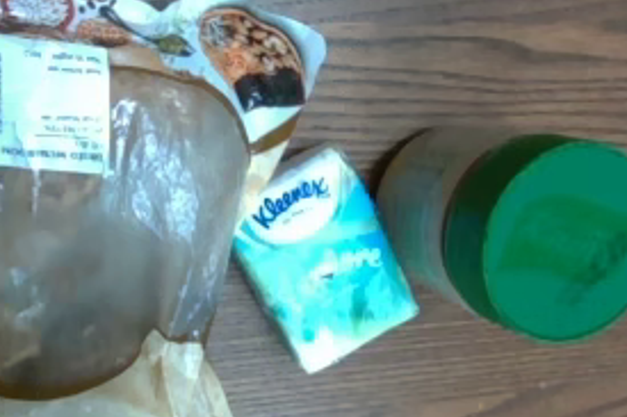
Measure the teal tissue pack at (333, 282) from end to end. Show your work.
Actual span ≈ 7.3 cm
Endpoints: (276, 177), (366, 343)
Apparent span = √((366 − 276)² + (343 − 177)²) = 189 px
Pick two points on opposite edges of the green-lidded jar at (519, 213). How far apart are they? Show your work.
Actual span ≈ 6.1 cm
Endpoints: (503, 324), (532, 135)
Apparent span = √((532 − 503)² + (324 − 135)²) = 191 px
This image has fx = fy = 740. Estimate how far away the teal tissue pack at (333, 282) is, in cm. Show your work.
Distance = focal length × actual span / apparent span = 740 × 7.3 / 189 = 28.6 cm
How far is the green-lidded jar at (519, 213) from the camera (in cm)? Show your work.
Distance = focal length × actual span / apparent span = 740 × 6.1 / 191 = 23.6 cm
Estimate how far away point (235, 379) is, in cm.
31.2
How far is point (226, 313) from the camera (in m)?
0.304
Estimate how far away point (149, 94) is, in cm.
22.9
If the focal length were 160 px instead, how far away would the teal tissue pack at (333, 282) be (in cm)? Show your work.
Distance = focal length × actual span / apparent span = 160 × 7.3 / 189 = 6.2 cm
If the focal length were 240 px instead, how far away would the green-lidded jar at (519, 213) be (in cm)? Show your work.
Distance = focal length × actual span / apparent span = 240 × 6.1 / 191 = 7.7 cm
